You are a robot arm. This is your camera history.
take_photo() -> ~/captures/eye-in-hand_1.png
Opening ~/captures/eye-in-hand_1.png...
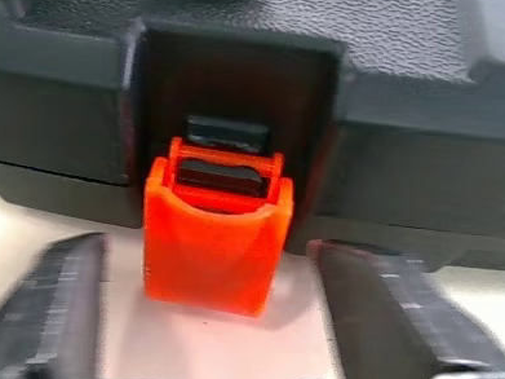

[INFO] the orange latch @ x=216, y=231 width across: 2.8 cm
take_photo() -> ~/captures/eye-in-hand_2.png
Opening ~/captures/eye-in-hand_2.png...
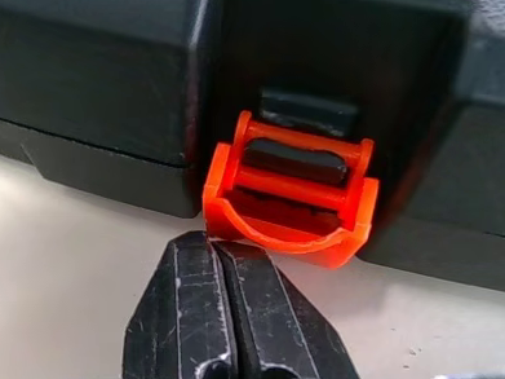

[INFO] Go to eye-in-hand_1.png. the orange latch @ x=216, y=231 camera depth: 10.0 cm
